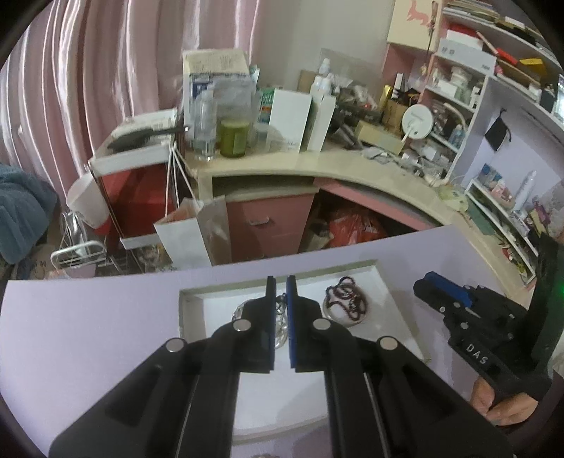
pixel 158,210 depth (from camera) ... 48.5 cm
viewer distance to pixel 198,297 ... 25.2 cm
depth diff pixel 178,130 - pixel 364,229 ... -53.2 cm
